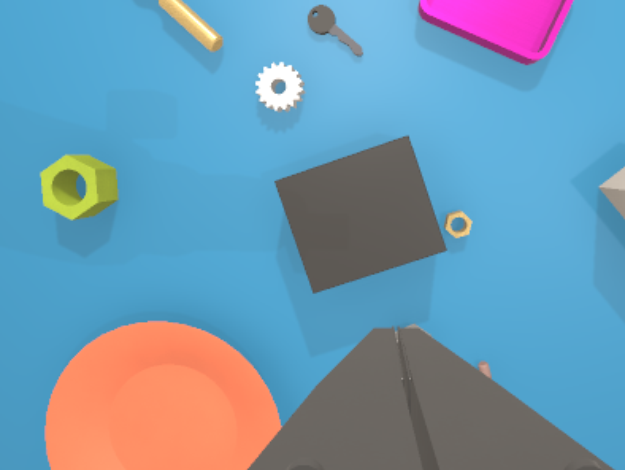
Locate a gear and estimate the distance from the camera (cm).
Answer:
(270, 86), 24.9 cm

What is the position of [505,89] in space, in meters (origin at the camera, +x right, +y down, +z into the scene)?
(0.131, -0.099, 0.230)

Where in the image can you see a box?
[360, 215]

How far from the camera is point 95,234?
30.4 centimetres

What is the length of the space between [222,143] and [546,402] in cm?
29.2

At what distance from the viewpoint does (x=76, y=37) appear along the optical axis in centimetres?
27.8

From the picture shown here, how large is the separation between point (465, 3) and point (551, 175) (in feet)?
0.426

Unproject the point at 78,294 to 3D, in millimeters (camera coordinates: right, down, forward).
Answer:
(-169, 39, 316)

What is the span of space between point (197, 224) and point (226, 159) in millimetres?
52

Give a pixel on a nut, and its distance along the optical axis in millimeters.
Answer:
(462, 231), 248 millimeters

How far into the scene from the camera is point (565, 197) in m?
0.236

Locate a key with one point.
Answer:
(330,27)

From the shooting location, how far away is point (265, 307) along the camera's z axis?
29.1cm

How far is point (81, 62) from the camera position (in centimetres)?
28.1

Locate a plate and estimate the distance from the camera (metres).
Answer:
[157,405], 0.316 metres

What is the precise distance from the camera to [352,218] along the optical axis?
0.228 meters

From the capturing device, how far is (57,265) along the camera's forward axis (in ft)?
1.032

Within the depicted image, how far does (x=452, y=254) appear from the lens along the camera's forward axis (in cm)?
25.8
